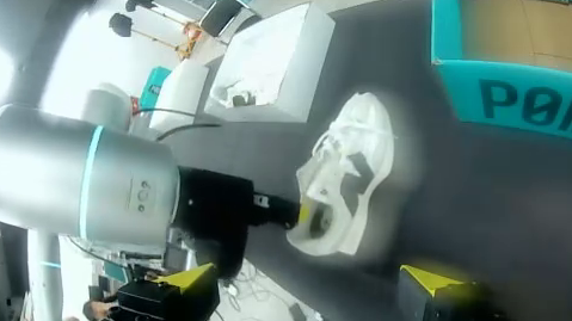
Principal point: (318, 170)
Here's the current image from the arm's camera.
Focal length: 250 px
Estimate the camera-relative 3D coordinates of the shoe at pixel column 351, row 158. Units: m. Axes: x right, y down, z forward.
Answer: (0.063, -0.029, 0.385)
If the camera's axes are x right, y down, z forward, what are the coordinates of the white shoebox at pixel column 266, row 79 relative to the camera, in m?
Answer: (-0.122, -0.270, 0.655)
